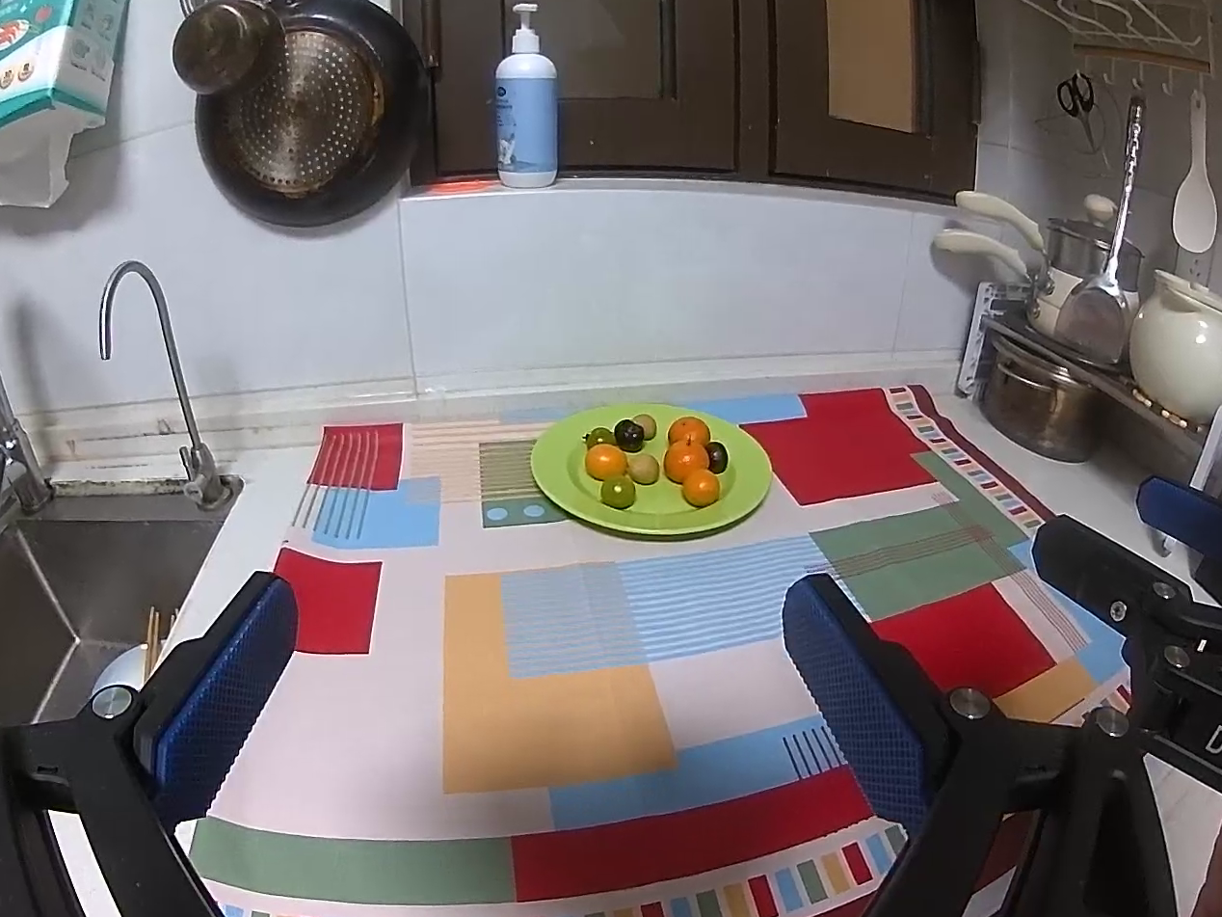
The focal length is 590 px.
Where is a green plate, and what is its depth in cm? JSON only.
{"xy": [656, 514], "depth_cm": 47.3}
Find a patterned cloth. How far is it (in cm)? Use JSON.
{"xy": [539, 749], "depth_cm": 28.5}
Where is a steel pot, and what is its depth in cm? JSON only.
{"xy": [1037, 401], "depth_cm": 51.2}
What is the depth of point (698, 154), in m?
0.596
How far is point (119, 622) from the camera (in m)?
0.542
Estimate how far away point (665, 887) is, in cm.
20.5
